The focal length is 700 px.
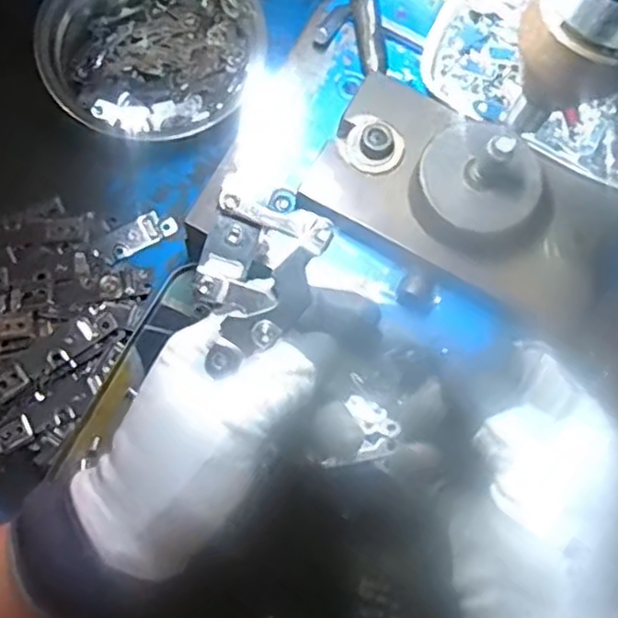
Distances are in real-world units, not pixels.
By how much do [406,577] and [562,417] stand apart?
0.15m

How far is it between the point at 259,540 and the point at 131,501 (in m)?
0.13

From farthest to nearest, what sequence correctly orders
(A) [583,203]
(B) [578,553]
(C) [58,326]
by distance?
1. (C) [58,326]
2. (A) [583,203]
3. (B) [578,553]

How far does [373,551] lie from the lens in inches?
14.91

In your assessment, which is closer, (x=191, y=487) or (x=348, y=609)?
(x=191, y=487)

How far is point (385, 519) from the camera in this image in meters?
0.38

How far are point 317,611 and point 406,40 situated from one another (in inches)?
12.45

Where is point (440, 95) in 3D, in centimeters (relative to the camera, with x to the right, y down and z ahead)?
(7.1, -11.6, 38.5)

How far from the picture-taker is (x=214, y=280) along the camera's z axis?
27.9 centimetres

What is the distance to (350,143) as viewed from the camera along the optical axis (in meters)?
0.36

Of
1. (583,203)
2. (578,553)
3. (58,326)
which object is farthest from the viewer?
(58,326)

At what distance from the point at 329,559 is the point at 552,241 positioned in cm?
20.3

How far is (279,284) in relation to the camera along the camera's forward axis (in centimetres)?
28.0

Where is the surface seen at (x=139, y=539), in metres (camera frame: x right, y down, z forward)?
(-0.064, 0.087, 0.258)

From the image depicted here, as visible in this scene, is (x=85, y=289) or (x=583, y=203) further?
(x=85, y=289)

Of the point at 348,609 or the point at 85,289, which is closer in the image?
the point at 348,609

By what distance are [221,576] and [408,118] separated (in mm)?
259

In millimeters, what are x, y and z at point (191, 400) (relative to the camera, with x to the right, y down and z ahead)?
(-46, 36, 267)

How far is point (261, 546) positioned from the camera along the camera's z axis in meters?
0.37

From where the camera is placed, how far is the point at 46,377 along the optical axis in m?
0.42

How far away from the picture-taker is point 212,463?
0.26 meters

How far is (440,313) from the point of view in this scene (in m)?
0.35

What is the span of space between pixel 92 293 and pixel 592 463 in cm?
30.3
